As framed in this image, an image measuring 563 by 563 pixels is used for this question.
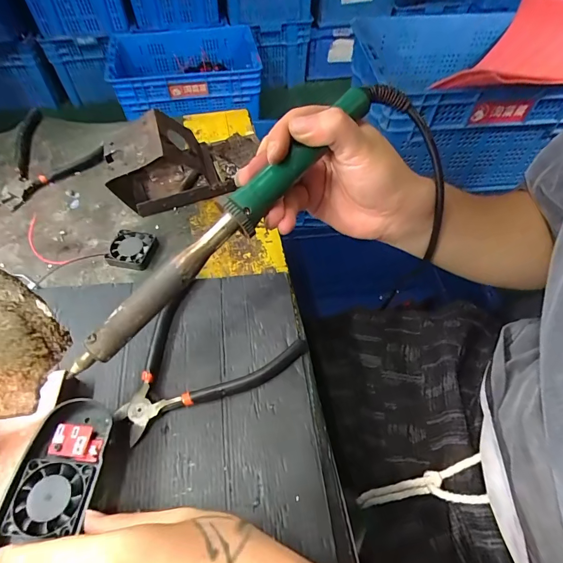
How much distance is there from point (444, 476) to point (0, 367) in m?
0.363

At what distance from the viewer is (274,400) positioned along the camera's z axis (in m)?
0.295

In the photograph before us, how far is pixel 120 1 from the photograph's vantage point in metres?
1.450

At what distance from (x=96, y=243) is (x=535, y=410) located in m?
0.441

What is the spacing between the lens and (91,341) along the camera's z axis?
0.228 m

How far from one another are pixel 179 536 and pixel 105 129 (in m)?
0.487

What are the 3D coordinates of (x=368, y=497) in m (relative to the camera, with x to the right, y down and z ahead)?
(0.086, 0.214, 0.371)

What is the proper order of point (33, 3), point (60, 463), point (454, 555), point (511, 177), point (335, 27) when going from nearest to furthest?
1. point (60, 463)
2. point (454, 555)
3. point (511, 177)
4. point (33, 3)
5. point (335, 27)

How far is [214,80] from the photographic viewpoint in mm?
1442

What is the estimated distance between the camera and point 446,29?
1.060 meters

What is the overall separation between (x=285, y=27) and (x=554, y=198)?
1.739 metres

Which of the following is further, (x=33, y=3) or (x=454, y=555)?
(x=33, y=3)

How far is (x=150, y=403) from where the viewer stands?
11.15 inches

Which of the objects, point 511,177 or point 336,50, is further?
point 336,50

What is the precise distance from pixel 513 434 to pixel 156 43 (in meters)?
1.807

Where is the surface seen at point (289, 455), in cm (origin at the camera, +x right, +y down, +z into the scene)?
(0.6, 12.5, 27.0)

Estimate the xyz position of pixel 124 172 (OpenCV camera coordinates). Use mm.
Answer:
(-151, -104, 359)

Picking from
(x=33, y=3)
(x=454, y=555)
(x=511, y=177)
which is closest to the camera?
(x=454, y=555)

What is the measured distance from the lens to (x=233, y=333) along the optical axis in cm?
32.4

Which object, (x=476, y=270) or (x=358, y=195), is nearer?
(x=358, y=195)

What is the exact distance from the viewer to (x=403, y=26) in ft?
3.394

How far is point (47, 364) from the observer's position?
25.4cm

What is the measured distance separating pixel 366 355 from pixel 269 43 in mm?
1745
